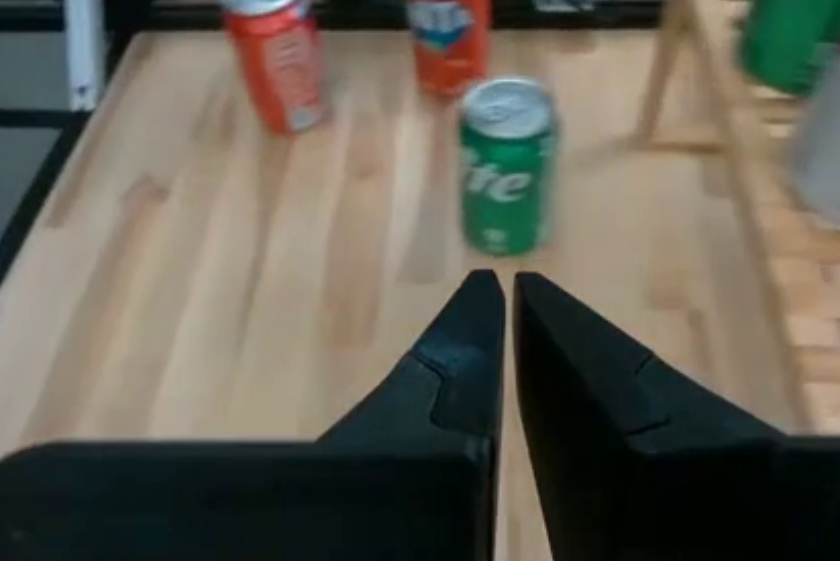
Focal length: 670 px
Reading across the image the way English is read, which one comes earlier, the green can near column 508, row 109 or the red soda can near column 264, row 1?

the red soda can

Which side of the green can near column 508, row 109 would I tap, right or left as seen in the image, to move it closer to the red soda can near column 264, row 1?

right

